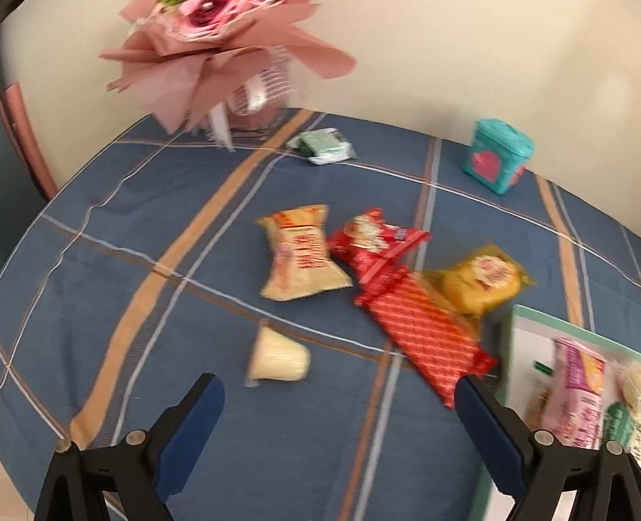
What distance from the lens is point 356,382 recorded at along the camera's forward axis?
198 mm

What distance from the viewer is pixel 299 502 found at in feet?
0.464

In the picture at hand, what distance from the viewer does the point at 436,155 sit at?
15.54 inches

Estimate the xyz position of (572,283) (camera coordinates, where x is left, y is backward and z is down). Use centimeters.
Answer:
(-30.5, -25.3, 1.7)

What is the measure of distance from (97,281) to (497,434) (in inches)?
14.07

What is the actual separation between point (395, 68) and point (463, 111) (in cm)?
12.9

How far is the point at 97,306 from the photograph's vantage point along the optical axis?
0.762 feet

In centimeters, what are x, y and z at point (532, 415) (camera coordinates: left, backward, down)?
(-16.9, -16.0, 11.8)

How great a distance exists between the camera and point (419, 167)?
0.364m

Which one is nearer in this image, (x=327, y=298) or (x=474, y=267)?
(x=474, y=267)

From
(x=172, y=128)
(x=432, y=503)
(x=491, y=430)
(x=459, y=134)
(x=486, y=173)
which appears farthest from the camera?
(x=459, y=134)

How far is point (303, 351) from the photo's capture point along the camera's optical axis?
0.197 m

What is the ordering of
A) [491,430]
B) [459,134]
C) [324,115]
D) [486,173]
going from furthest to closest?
1. [324,115]
2. [459,134]
3. [486,173]
4. [491,430]

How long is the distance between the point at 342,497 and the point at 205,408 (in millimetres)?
133

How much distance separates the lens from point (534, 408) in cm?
16.3

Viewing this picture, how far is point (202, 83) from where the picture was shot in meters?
0.285

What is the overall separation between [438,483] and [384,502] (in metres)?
0.042

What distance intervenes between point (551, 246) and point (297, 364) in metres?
0.341

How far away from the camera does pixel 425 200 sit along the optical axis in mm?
319

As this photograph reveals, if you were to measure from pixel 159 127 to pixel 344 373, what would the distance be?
57.9 centimetres

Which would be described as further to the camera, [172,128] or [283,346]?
[172,128]

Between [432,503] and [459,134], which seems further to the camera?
[459,134]

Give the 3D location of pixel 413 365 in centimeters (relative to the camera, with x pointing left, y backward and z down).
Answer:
(-7.2, -20.5, 8.0)
